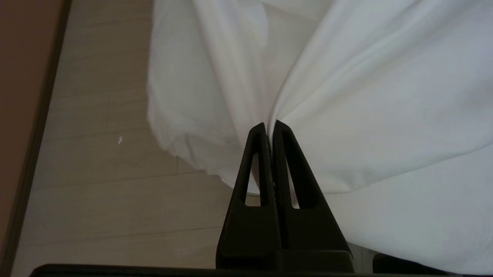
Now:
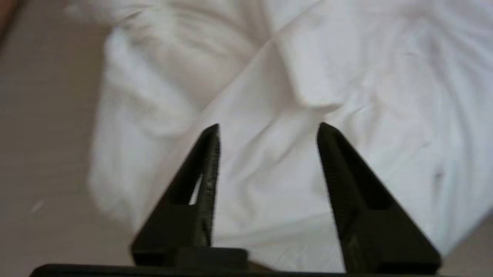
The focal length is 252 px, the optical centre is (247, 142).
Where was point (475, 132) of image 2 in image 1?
out of view
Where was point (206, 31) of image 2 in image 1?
out of view
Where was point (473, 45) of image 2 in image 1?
out of view
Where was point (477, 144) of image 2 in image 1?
out of view
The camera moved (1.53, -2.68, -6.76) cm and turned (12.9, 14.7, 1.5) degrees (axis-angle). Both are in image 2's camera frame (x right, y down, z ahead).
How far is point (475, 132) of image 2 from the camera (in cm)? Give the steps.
Match in image 1: out of view, so can't triangulate
Depth ≈ 51.8 cm
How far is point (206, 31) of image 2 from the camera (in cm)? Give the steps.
Match in image 1: out of view, so can't triangulate
Depth ≈ 47.2 cm
